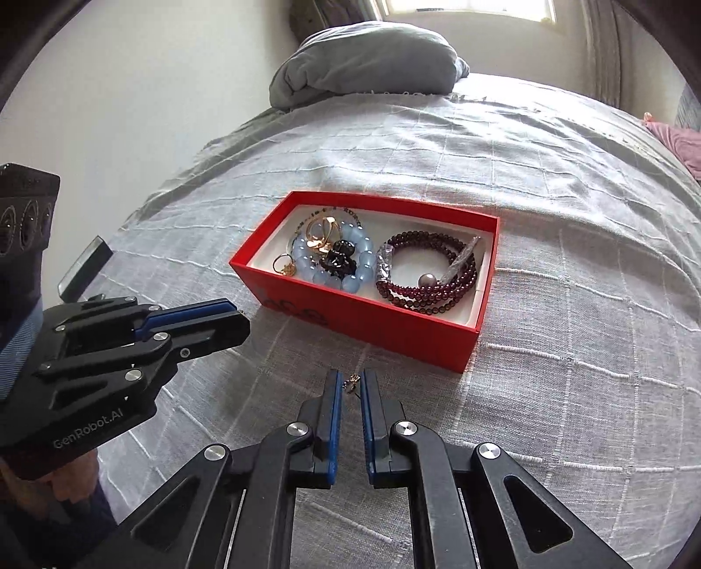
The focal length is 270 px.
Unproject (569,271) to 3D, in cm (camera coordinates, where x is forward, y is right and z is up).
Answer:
(17.4, 18.5, 3.2)

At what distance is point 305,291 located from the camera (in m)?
0.164

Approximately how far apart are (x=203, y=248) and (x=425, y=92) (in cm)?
68.5

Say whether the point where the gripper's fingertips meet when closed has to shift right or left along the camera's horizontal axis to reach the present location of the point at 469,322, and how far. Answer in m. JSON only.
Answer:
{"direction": "right", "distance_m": 0.061}

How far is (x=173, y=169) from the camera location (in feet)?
3.450

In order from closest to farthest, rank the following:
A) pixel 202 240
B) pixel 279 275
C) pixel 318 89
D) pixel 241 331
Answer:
pixel 241 331 → pixel 279 275 → pixel 202 240 → pixel 318 89

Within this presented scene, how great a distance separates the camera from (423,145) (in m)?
0.336

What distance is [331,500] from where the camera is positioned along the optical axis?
134mm

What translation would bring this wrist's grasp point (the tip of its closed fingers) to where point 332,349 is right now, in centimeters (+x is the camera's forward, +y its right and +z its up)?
(6.2, -1.5, 0.7)

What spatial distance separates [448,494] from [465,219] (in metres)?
0.167

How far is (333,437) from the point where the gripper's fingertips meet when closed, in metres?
0.052

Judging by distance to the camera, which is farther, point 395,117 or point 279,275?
point 395,117

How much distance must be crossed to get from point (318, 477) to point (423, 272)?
0.444ft

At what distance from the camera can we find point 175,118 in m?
0.931

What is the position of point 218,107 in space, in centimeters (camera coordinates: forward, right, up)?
(112.4, -79.0, 119.0)

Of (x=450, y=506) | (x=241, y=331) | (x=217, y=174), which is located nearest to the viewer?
(x=450, y=506)

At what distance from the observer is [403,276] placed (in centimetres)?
16.8

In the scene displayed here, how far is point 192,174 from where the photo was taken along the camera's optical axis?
1.744 feet

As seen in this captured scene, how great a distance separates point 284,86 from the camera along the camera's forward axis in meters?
0.584

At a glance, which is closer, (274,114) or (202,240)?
(202,240)

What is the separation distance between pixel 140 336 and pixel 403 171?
1.075ft

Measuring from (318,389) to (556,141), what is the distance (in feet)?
1.795

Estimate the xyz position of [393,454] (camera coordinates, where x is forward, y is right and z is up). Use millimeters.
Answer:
(72, 12, -44)

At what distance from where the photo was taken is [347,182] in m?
0.303

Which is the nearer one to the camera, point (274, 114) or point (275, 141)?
point (275, 141)

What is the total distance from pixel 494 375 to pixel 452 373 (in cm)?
2.8

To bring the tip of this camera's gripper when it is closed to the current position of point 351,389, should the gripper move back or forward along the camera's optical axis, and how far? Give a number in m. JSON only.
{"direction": "forward", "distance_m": 0.041}
